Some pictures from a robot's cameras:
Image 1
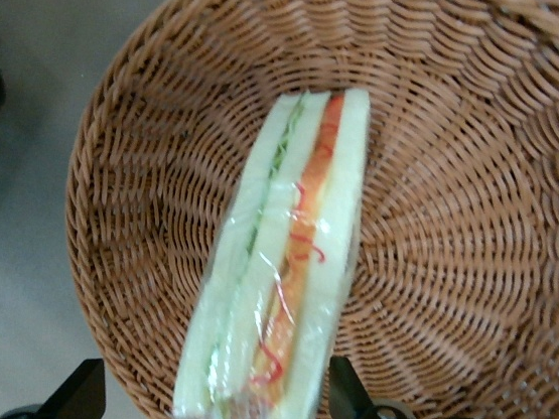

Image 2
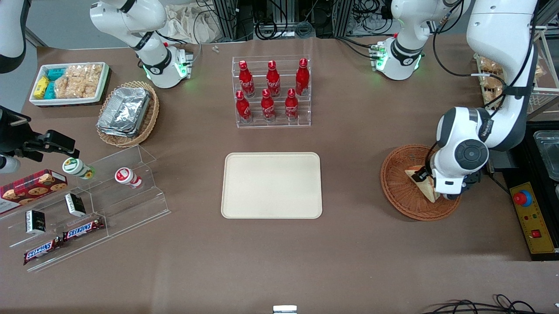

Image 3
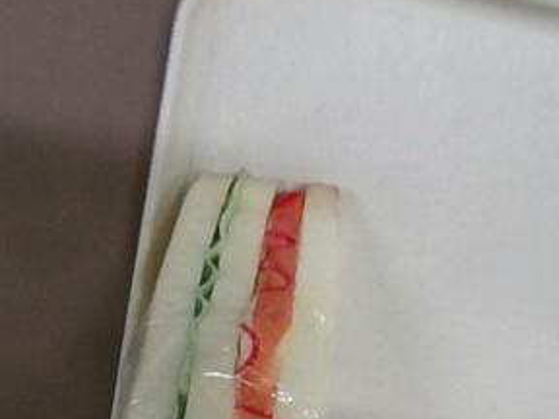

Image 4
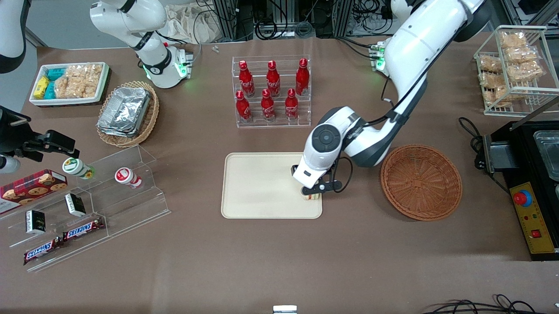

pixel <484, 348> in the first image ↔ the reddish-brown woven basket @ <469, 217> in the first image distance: 0.08m.
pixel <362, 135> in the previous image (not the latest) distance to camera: 0.24m.
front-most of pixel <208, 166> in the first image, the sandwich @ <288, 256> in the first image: The sandwich @ <288, 256> in the first image.
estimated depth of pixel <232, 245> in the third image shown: 0.22m.
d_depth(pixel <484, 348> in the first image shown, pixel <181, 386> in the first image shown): 0.09m.
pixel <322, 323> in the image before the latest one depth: 0.21m.
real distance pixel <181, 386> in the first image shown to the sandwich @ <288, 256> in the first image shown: 0.06m.
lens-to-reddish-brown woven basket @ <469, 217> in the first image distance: 0.20m.
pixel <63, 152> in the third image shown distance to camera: 0.25m.
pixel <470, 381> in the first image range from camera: 0.22m.
